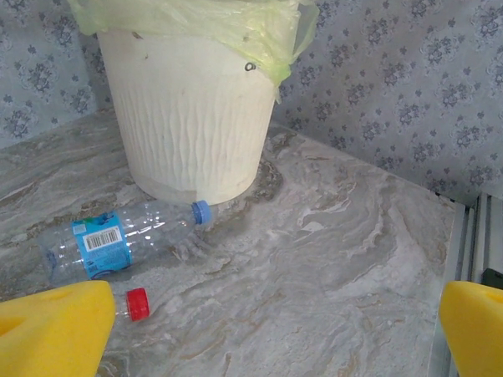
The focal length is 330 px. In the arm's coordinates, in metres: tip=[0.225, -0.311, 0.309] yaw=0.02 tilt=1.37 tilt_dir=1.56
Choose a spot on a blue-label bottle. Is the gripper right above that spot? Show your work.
Blue-label bottle: at (109, 242)
Where the gripper would land: below the picture
Error right in the picture ≈ -0.156 m
Error up in the picture ≈ 0.190 m
Picture right, in the arm's axes = (cos(yaw), sin(yaw)) = (cos(0.02), sin(0.02)) = (1.000, 0.020)
Picture up, in the arm's axes = (-sin(yaw), cos(yaw)) = (-0.020, 1.000)
Move = error right * picture right + error up * picture up = -0.156 * (1.000, 0.020) + 0.190 * (-0.020, 1.000) = (-0.160, 0.187) m
New position = tip + move = (0.225, -0.311) + (-0.160, 0.187) = (0.065, -0.124) m
Length of the move = sqrt((-0.160)^2 + 0.187^2) = 0.246 m
Lined up (within 0.02 m)? 0.246 >= 0.02, so no
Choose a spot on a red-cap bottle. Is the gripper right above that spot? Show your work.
Red-cap bottle: at (139, 303)
Where the gripper would land: below the picture
Error right in the picture ≈ -0.107 m
Error up in the picture ≈ 0.133 m
Picture right, in the arm's axes = (cos(yaw), sin(yaw)) = (cos(0.02), sin(0.02)) = (1.000, 0.020)
Picture up, in the arm's axes = (-sin(yaw), cos(yaw)) = (-0.020, 1.000)
Move = error right * picture right + error up * picture up = -0.107 * (1.000, 0.020) + 0.133 * (-0.020, 1.000) = (-0.110, 0.131) m
New position = tip + move = (0.225, -0.311) + (-0.110, 0.131) = (0.115, -0.180) m
Length of the move = sqrt((-0.110)^2 + 0.131^2) = 0.171 m
Lined up (within 0.02 m)? 0.171 >= 0.02, so no
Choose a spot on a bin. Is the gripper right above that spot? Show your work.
Bin: at (192, 117)
Where the gripper would land: below the picture
Error right in the picture ≈ -0.084 m
Error up in the picture ≈ 0.301 m
Picture right, in the arm's axes = (cos(yaw), sin(yaw)) = (cos(0.02), sin(0.02)) = (1.000, 0.020)
Picture up, in the arm's axes = (-sin(yaw), cos(yaw)) = (-0.020, 1.000)
Move = error right * picture right + error up * picture up = -0.084 * (1.000, 0.020) + 0.301 * (-0.020, 1.000) = (-0.090, 0.299) m
New position = tip + move = (0.225, -0.311) + (-0.090, 0.299) = (0.135, -0.012) m
Length of the move = sqrt((-0.090)^2 + 0.299^2) = 0.312 m
Lined up (within 0.02 m)? 0.312 >= 0.02, so no
